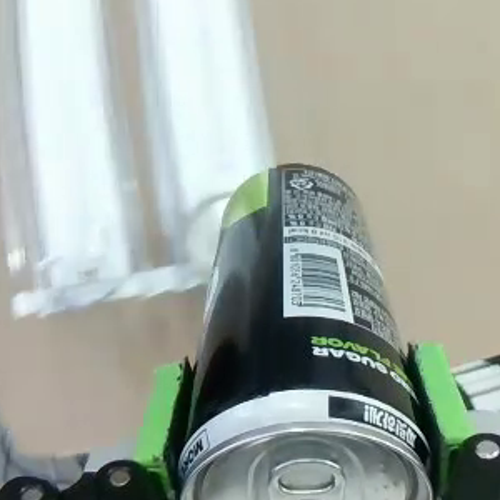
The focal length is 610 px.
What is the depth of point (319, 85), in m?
0.502
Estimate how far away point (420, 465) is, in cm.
10.0
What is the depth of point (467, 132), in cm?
50.9
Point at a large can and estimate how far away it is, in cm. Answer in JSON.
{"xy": [304, 479], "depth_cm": 10.3}
